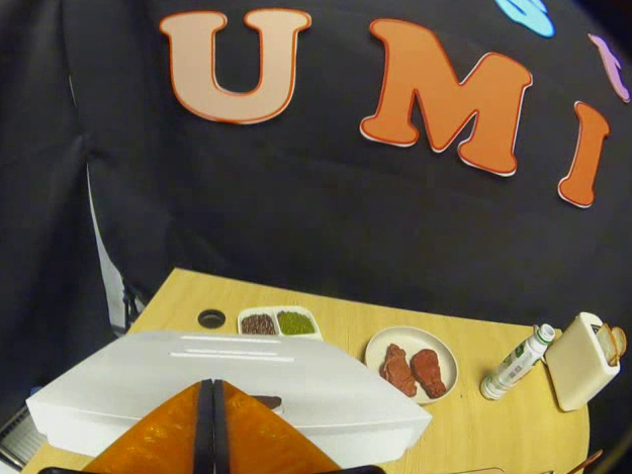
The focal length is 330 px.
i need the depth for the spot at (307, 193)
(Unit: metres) 0.730m from the camera.
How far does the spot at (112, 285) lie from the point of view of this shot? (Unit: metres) 1.059m.
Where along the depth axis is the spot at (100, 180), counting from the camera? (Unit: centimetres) It's roughly 77.6cm from the lens.
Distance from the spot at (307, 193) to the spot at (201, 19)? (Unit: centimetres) Around 52.5cm.
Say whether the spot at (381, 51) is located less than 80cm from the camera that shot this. Yes.
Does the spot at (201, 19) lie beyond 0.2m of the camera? Yes.
